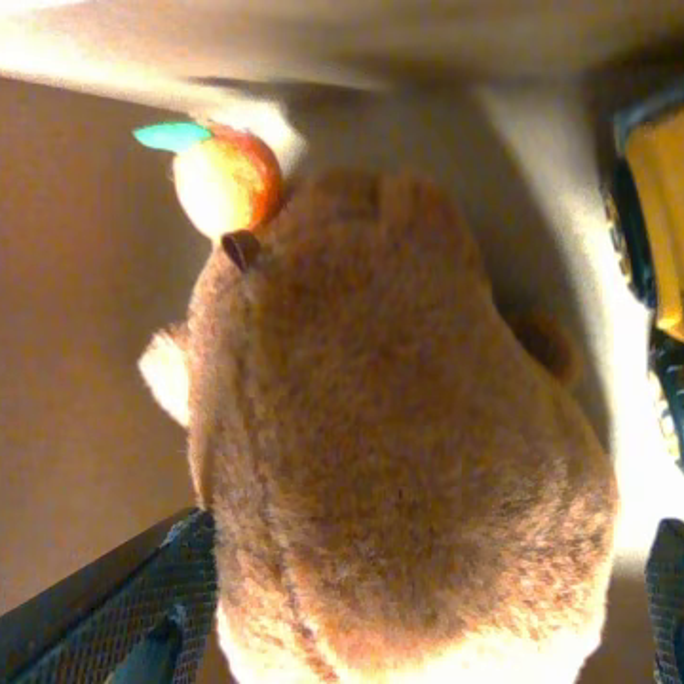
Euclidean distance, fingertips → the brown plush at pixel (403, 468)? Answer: Close to 16 mm.
